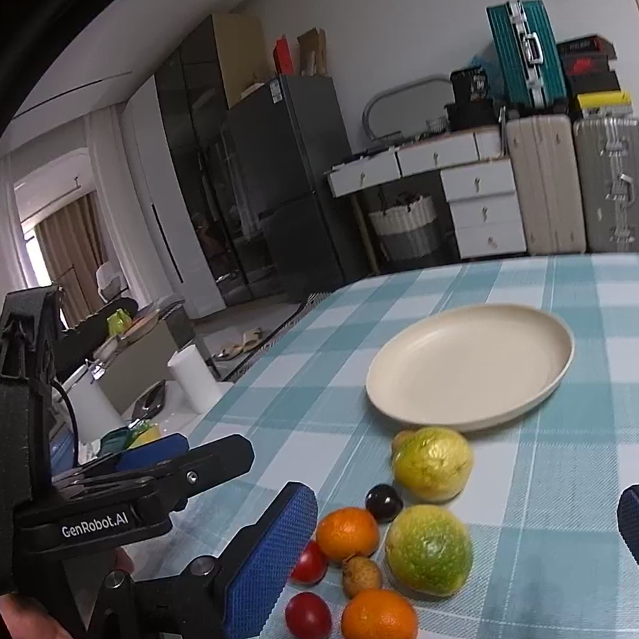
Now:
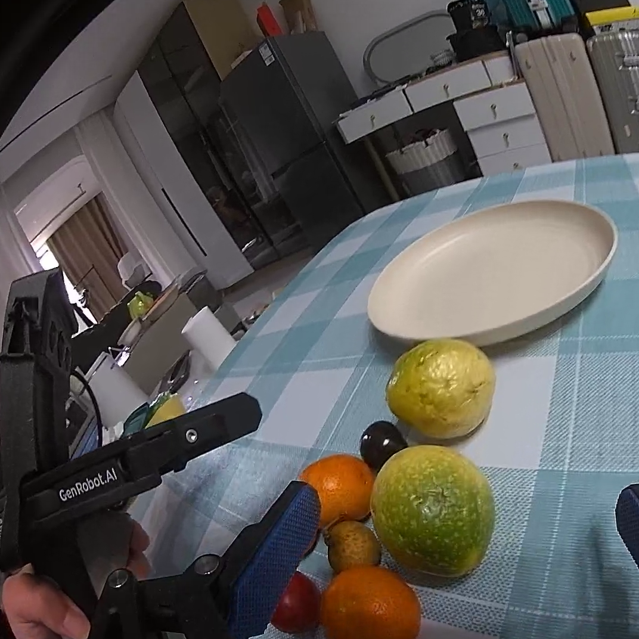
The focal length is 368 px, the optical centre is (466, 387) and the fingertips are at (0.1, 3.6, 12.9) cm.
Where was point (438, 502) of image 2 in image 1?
[440, 542]
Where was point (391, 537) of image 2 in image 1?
[404, 565]
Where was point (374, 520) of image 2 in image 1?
[387, 555]
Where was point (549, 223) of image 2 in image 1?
[521, 327]
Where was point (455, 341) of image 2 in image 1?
[445, 429]
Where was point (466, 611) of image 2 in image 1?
[449, 622]
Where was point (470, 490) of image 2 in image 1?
[460, 536]
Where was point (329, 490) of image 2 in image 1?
[349, 533]
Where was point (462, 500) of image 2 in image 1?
[455, 542]
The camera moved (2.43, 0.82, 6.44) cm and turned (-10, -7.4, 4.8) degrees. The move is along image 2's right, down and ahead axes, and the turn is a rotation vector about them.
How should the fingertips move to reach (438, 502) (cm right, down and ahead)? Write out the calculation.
Match in image 1: (440, 542)
Lens distortion: small
Without the rotation = (440, 542) rotated by (10, 7.4, -4.8) degrees = (498, 471)
Parallax in x = 498 - 438 = 60 px
Pixels from centre = 498 - 466 = 32 px
Depth = (focal length × move right - pixels from centre × move ahead) / parallax = (368 × 2.43 - 32 × 6.44) / 60 = (894.24 - 206.08) / 60 = 688.16 / 60 = 11.5 cm
Right of the camera = (x - centre x) × depth / focal length = (438 - 466) × 11.5 / 368 = -0.9 cm
Down from the camera = (y - centre y) × depth / focal length = (502 - 387) × 11.5 / 368 = 3.6 cm
From the fingertips = (right, down, depth) - fingertips = (-0.9, 3.6, 11.5) - (0.1, 3.6, 12.9) = (-1.0, 0.0, -1.4) cm
Would the fingertips close on that exact spot? yes
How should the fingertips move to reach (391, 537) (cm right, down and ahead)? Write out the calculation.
Match in image 1: (404, 565)
Lens distortion: large, but it mostly cancels out here
Without the rotation = (404, 565) rotated by (10, 7.4, -4.8) degrees = (466, 492)
Parallax in x = 466 - 391 = 75 px
Pixels from centre = 466 - 466 = 0 px
Depth = (focal length × move right - pixels from centre × move ahead) / parallax = (368 × 2.43 - 0 × 6.44) / 75 = (894.24 - 0) / 75 = 894.24 / 75 = 11.9 cm
Right of the camera ≈ -2.6 cm
Down from the camera ≈ 5.2 cm
From the fingertips = (right, down, depth) - fingertips = (-2.6, 5.2, 11.9) - (0.1, 3.6, 12.9) = (-2.7, 1.6, -1.0) cm
Would the fingertips close on that exact spot? maybe
